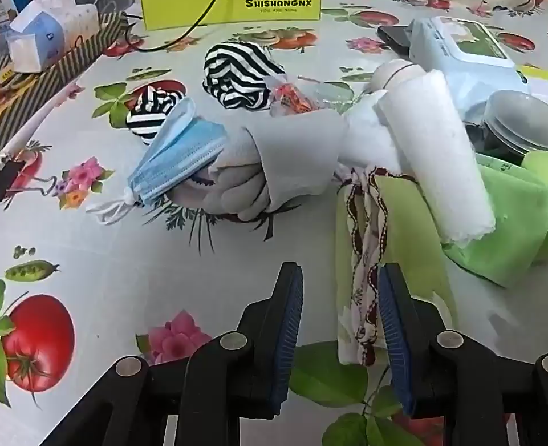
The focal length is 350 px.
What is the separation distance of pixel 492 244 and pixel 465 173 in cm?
4.4

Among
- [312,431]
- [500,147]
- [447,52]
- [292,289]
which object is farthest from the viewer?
[447,52]

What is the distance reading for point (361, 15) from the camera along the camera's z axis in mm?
452

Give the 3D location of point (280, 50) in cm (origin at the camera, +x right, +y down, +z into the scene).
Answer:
(0.3, -19.8, 37.3)

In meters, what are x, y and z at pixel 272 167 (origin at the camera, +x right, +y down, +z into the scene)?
(-0.001, -0.030, 0.191)

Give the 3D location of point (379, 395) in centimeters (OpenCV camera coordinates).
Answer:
(4.7, 8.5, 15.1)

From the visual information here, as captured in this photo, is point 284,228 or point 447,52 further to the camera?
point 447,52

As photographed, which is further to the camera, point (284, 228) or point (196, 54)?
point (196, 54)

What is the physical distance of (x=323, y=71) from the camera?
13.22 inches

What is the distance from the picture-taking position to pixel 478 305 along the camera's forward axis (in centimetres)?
17.2

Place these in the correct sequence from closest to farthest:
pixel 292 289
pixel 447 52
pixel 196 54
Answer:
pixel 292 289
pixel 447 52
pixel 196 54

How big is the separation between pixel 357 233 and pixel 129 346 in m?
0.14

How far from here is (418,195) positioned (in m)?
0.19

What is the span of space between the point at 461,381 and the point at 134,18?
0.65 m

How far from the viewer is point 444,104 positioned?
0.17 meters

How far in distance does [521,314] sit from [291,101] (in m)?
0.22

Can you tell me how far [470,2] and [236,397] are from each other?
72.3 centimetres

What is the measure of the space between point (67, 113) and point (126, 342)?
27.4 centimetres

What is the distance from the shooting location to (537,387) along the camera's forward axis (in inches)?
2.21

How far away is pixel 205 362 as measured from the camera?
7.8cm

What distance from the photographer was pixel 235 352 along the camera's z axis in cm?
8.1

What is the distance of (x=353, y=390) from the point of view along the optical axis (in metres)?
0.15

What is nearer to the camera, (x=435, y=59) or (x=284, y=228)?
(x=284, y=228)
